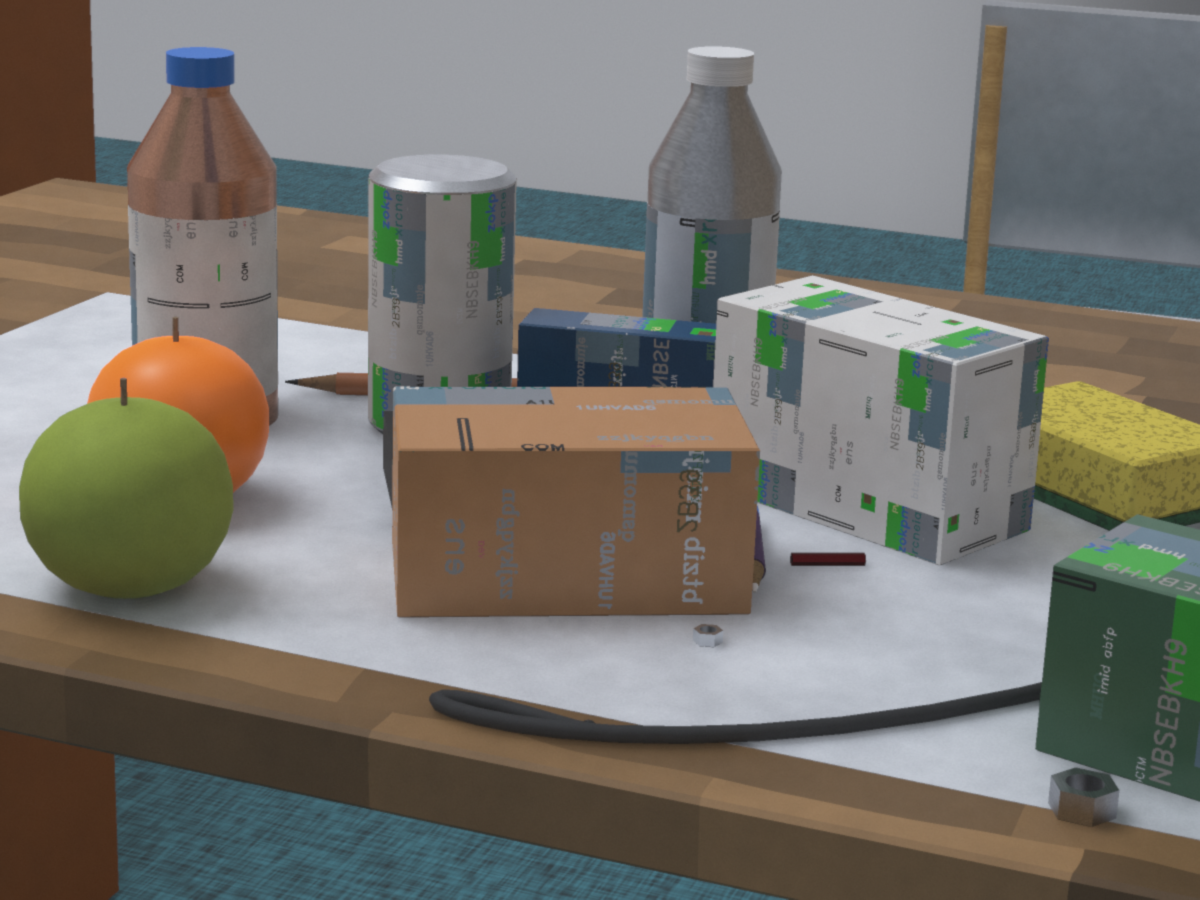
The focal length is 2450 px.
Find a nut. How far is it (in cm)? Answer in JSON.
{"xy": [1083, 797], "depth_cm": 77.0}
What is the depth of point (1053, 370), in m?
1.258
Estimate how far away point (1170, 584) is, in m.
0.787
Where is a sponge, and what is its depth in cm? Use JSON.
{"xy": [1116, 458], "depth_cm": 102.0}
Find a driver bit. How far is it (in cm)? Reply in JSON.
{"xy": [828, 559], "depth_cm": 97.9}
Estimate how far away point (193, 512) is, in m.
0.896
